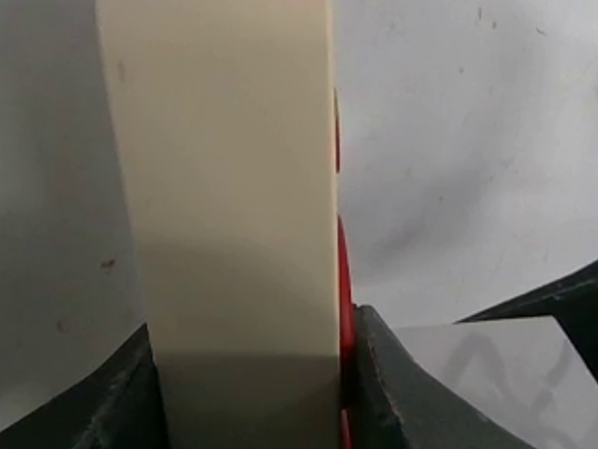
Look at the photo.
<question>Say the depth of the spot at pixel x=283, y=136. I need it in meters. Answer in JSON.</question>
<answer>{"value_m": 0.092}</answer>
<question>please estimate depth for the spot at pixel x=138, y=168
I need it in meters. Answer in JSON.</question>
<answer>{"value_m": 0.092}</answer>
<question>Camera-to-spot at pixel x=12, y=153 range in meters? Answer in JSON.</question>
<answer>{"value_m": 0.130}</answer>
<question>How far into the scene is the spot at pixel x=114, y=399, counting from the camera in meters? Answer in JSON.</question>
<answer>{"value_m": 0.098}</answer>
